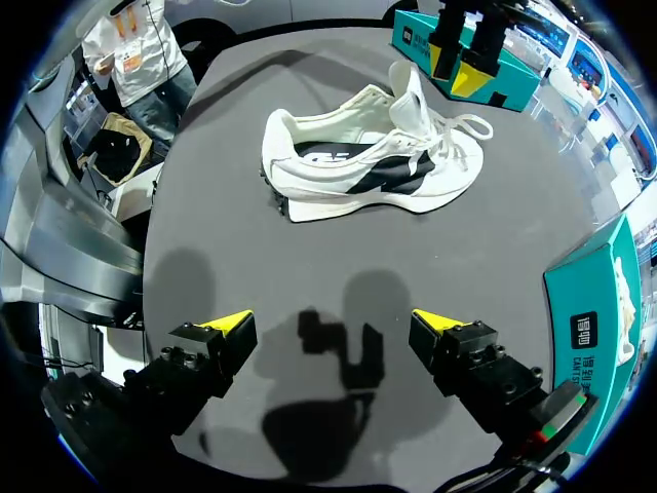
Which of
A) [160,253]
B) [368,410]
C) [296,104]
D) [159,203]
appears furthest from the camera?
[296,104]

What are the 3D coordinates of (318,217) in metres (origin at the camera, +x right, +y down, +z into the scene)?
(-0.018, -0.023, 0.259)

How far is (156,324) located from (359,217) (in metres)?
0.321

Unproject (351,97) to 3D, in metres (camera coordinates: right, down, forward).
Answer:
(0.035, -0.268, 0.357)

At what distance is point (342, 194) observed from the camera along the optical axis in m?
0.229

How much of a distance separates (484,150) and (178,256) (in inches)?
20.83

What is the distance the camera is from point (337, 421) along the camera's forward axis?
174 millimetres

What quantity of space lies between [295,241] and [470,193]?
25.8cm

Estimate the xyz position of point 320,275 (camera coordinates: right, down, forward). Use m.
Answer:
(-0.014, 0.043, 0.238)

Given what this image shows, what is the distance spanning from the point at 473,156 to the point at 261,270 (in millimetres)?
312

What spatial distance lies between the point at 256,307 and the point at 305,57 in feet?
2.027

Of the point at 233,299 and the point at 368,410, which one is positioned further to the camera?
the point at 233,299

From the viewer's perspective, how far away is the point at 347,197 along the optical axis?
0.246m

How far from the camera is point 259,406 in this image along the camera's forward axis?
18.1 cm

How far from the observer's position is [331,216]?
26.0 centimetres

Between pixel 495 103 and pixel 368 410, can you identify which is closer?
pixel 368 410

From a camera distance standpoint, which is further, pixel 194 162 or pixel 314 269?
pixel 194 162

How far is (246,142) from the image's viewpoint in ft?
1.046

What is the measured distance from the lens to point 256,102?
14.33 inches

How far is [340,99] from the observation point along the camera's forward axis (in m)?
0.355

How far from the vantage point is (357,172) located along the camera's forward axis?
199 millimetres

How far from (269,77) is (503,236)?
0.577 meters

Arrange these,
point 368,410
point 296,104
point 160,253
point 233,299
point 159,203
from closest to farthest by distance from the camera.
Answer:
point 368,410
point 233,299
point 160,253
point 159,203
point 296,104
